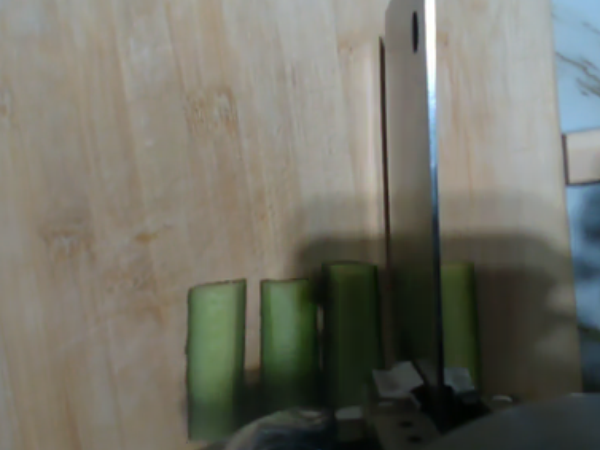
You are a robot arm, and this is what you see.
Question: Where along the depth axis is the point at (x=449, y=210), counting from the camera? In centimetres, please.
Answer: 27.1 cm

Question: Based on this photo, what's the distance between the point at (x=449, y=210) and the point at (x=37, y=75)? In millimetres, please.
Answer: 160 mm

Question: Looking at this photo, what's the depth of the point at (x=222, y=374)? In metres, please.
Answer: 0.268 m

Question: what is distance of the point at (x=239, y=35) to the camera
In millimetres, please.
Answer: 263 mm

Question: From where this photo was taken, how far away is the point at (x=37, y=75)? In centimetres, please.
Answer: 26.3 cm

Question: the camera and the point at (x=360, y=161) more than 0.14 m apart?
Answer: Yes

